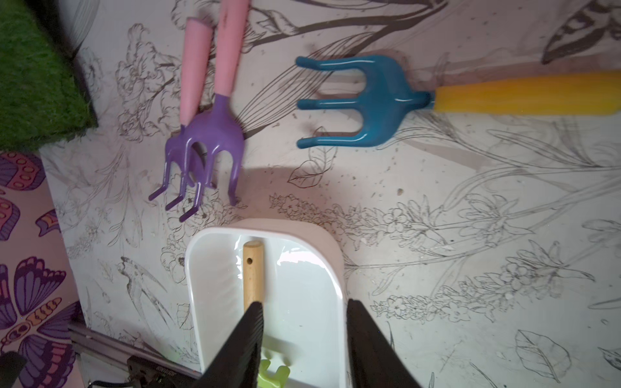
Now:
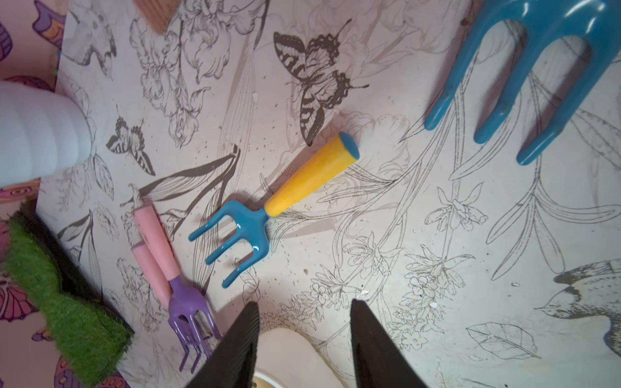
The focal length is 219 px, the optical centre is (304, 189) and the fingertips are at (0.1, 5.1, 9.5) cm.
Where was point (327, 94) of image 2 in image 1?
out of view
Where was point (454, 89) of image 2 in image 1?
out of view
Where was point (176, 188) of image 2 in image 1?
out of view
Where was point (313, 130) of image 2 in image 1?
[566, 49]
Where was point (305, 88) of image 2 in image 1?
out of view
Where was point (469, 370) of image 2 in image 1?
[484, 360]
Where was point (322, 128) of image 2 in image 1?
[580, 55]
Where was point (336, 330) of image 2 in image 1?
[379, 263]
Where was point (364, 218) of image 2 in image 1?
[524, 181]
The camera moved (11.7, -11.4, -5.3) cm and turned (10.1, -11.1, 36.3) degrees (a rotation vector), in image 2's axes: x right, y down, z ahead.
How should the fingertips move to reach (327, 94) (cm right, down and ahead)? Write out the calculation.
In image 1: out of view, so can't triangulate
Depth by eye ≈ 18.2 cm
Right of the camera ≈ 1.9 cm
Down from the camera ≈ -7.4 cm
Offset = (right, down, depth) − fingertips = (1.9, -7.4, 18.2) − (0.1, 5.1, 9.5) = (1.8, -12.5, 8.7) cm
Would closing now pinch that exact spot? no
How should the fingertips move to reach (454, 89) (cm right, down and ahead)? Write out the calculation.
In image 1: out of view, so can't triangulate
Depth by eye ≈ 14.0 cm
Right of the camera ≈ 9.6 cm
Down from the camera ≈ -6.0 cm
Offset = (right, down, depth) − fingertips = (9.6, -6.0, 14.0) − (0.1, 5.1, 9.5) = (9.5, -11.1, 4.5) cm
Would closing now pinch that exact spot? no
